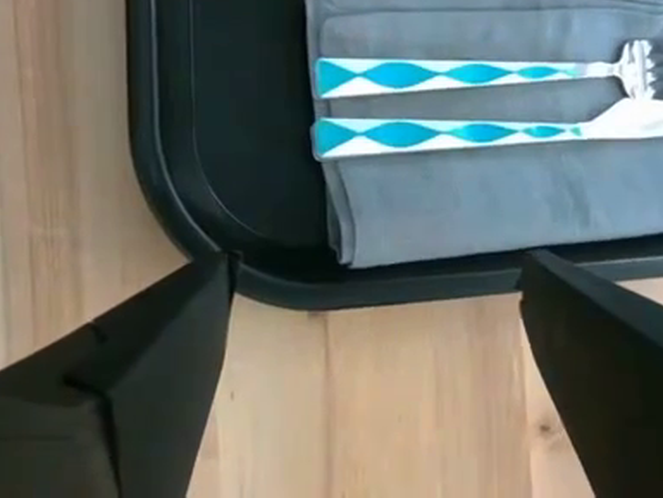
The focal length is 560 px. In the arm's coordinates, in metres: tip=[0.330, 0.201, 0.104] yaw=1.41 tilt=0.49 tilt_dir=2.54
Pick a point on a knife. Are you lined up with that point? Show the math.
Knife: pixel (512, 133)
Going straight down, the gripper lands at: (304, 257)
Offset right in the picture ≈ 0.086 m
Offset up in the picture ≈ 0.049 m
Picture right, in the arm's axes = (cos(yaw), sin(yaw)) = (cos(1.41), sin(1.41)) = (0.160, 0.987)
Picture up, in the arm's axes = (-sin(yaw), cos(yaw)) = (-0.987, 0.160)
Move = offset right * picture right + offset up * picture up = 0.086 * (0.160, 0.987) + 0.049 * (-0.987, 0.160) = (-0.035, 0.093) m
Goal = tip + move = (0.330, 0.201) + (-0.035, 0.093) = (0.295, 0.294) m
Length of the move = sqrt((-0.035)^2 + 0.093^2) = 0.099 m
Lined up (within 0.02 m)? 0.099 >= 0.02, so no
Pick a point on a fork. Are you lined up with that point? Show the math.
Fork: pixel (512, 73)
Going straight down, the gripper lands at: (304, 257)
Offset right in the picture ≈ 0.086 m
Offset up in the picture ≈ 0.075 m
Picture right, in the arm's axes = (cos(yaw), sin(yaw)) = (cos(1.41), sin(1.41)) = (0.160, 0.987)
Picture up, in the arm's axes = (-sin(yaw), cos(yaw)) = (-0.987, 0.160)
Move = offset right * picture right + offset up * picture up = 0.086 * (0.160, 0.987) + 0.075 * (-0.987, 0.160) = (-0.060, 0.097) m
Goal = tip + move = (0.330, 0.201) + (-0.060, 0.097) = (0.270, 0.298) m
Length of the move = sqrt((-0.060)^2 + 0.097^2) = 0.114 m
Lined up (within 0.02 m)? 0.114 >= 0.02, so no
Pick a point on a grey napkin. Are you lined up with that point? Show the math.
Grey napkin: pixel (545, 197)
Going straight down, the gripper lands at: (304, 257)
Offset right in the picture ≈ 0.102 m
Offset up in the picture ≈ 0.024 m
Picture right, in the arm's axes = (cos(yaw), sin(yaw)) = (cos(1.41), sin(1.41)) = (0.160, 0.987)
Picture up, in the arm's axes = (-sin(yaw), cos(yaw)) = (-0.987, 0.160)
Move = offset right * picture right + offset up * picture up = 0.102 * (0.160, 0.987) + 0.024 * (-0.987, 0.160) = (-0.007, 0.105) m
Goal = tip + move = (0.330, 0.201) + (-0.007, 0.105) = (0.323, 0.306) m
Length of the move = sqrt((-0.007)^2 + 0.105^2) = 0.105 m
Lined up (within 0.02 m)? 0.105 >= 0.02, so no
